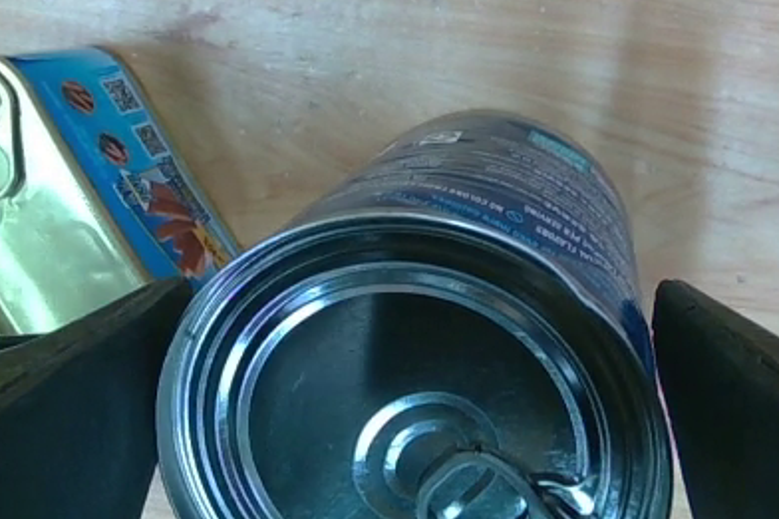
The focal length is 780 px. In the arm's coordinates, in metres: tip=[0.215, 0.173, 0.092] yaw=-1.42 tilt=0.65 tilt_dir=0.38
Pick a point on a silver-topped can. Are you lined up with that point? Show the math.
Silver-topped can: at (422, 464)
Going straight down, the gripper lands at: (420, 301)
Error right in the picture ≈ 0.005 m
Error up in the picture ≈ -0.020 m
Picture right, in the arm's axes = (cos(yaw), sin(yaw)) = (cos(-1.42), sin(-1.42)) = (0.150, -0.989)
Picture up, in the arm's axes = (-sin(yaw), cos(yaw)) = (0.989, 0.150)
Move = error right · picture right + error up · picture up = 0.005 · (0.150, -0.989) + (-0.020) · (0.989, 0.150) = (-0.019, -0.008) m
Target = tip + move = (0.215, 0.173) + (-0.019, -0.008) = (0.196, 0.165) m
Length of the move = √((-0.019)² + (-0.008)²) = 0.021 m
Lined up (within 0.02 m)? 0.021 ≥ 0.02, so no
